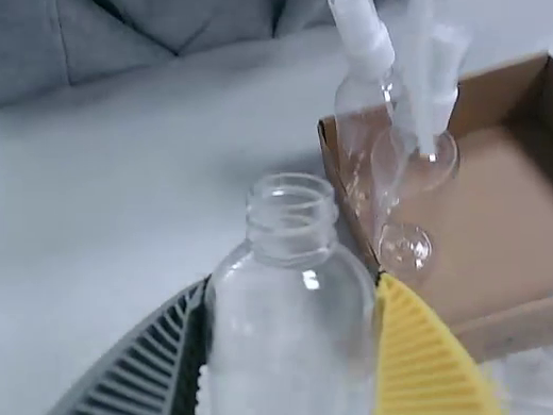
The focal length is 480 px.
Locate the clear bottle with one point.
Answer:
(289, 365)

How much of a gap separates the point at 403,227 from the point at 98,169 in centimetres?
23.7

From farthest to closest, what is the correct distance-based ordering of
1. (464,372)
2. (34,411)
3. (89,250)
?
(89,250) > (34,411) > (464,372)

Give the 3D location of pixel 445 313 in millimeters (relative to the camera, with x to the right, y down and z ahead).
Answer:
(94, 59, 273)

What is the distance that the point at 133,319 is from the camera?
0.973ft

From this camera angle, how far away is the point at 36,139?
1.338 feet

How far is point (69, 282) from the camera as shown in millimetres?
319

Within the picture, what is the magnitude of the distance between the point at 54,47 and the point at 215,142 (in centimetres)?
14.9

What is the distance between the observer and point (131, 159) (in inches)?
14.98

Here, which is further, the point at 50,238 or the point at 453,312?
the point at 50,238

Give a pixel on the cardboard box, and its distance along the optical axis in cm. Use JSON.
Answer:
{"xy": [550, 93], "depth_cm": 31.7}

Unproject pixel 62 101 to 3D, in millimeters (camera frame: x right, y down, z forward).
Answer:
(-195, -97, 434)

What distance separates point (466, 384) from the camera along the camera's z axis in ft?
0.28

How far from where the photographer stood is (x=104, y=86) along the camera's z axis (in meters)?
0.44

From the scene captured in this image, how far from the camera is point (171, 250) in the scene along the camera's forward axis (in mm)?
324

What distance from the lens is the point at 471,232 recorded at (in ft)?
0.99

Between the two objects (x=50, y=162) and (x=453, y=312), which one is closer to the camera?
(x=453, y=312)

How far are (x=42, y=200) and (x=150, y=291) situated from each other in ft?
0.42
